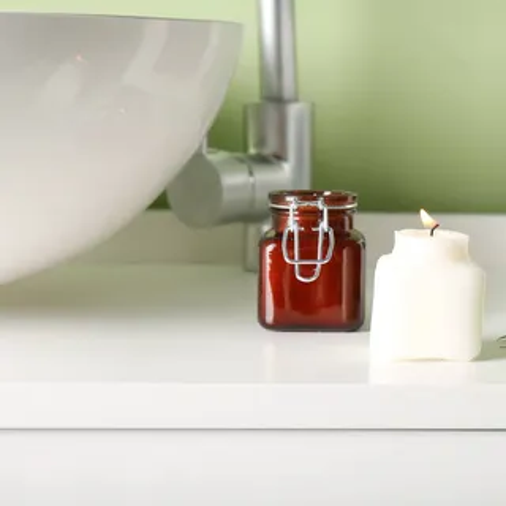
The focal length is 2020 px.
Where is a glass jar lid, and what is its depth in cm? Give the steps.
Position in the image: (313, 200)
Opposite edges: (271, 200), (358, 200)
Apparent size = 358 - 271 = 87 px
Real size: about 5.5 cm
Distance from the camera = focal length * real size / apparent size = 2020 * 5.5 / 87 = 127.7 cm
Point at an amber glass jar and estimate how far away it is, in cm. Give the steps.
Position in the image: (312, 263)
Opposite edges: (309, 329), (315, 192)
Apparent size = sqrt((315 - 309)^2 + (329 - 192)^2) = 137 px
Real size: about 8.8 cm
Distance from the camera = focal length * real size / apparent size = 2020 * 8.8 / 137 = 129.8 cm
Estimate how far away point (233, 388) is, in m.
1.150
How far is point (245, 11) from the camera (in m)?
1.625
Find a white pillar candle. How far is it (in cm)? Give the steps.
Position in the image: (427, 298)
Opposite edges: (419, 358), (437, 223)
Apparent size = sqrt((437 - 419)^2 + (358 - 223)^2) = 136 px
Real size: about 8.1 cm
Distance from the camera = focal length * real size / apparent size = 2020 * 8.1 / 136 = 120.3 cm
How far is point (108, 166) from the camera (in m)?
1.240
